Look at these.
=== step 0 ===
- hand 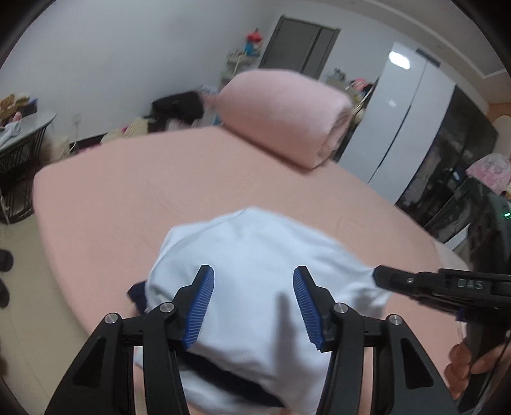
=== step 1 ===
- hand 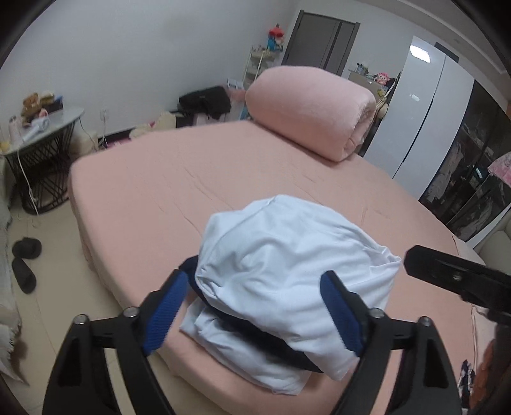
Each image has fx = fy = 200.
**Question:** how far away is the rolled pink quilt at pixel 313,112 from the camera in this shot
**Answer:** 28.3 in.

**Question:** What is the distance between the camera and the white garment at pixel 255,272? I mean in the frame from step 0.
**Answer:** 6.5 in.

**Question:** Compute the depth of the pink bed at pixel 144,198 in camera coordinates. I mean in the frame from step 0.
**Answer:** 14.6 in.

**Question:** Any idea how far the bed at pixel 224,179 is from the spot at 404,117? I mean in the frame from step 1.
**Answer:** 85.8 in.

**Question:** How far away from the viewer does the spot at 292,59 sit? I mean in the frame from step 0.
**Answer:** 78.8 in.

